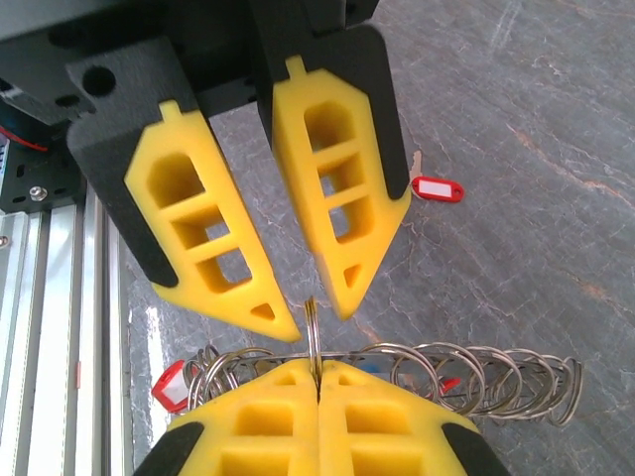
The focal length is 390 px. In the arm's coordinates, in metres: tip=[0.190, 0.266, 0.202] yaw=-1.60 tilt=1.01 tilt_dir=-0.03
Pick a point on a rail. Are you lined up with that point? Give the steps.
Rail: pixel (50, 327)
Spot straight below the gripper: (322, 440)
Error right in the picture ≈ -0.207 m
Error up in the picture ≈ 0.075 m
Picture right, in the arm's axes = (cos(yaw), sin(yaw)) = (cos(-1.60), sin(-1.60)) = (-0.029, -1.000)
Picture up, in the arm's axes = (-sin(yaw), cos(yaw)) = (1.000, -0.029)
Move = error right × picture right + error up × picture up = -0.207 × (-0.029, -1.000) + 0.075 × (1.000, -0.029) = (0.081, 0.205) m
Target = tip + move = (0.190, 0.266) + (0.081, 0.205) = (0.271, 0.471) m
Length of the move = √(0.081² + 0.205²) = 0.220 m
Lined up (within 0.02 m)? 0.220 ≥ 0.02, so no
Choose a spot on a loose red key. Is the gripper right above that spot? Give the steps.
Loose red key: pixel (437, 188)
Spot straight below the gripper: (322, 440)
Error right in the picture ≈ 0.104 m
Error up in the picture ≈ 0.203 m
Picture right, in the arm's axes = (cos(yaw), sin(yaw)) = (cos(-1.60), sin(-1.60)) = (-0.029, -1.000)
Picture up, in the arm's axes = (-sin(yaw), cos(yaw)) = (1.000, -0.029)
Move = error right × picture right + error up × picture up = 0.104 × (-0.029, -1.000) + 0.203 × (1.000, -0.029) = (0.200, -0.110) m
Target = tip + move = (0.190, 0.266) + (0.200, -0.110) = (0.390, 0.156) m
Length of the move = √(0.200² + (-0.110)²) = 0.228 m
Lined up (within 0.02 m)? 0.228 ≥ 0.02, so no
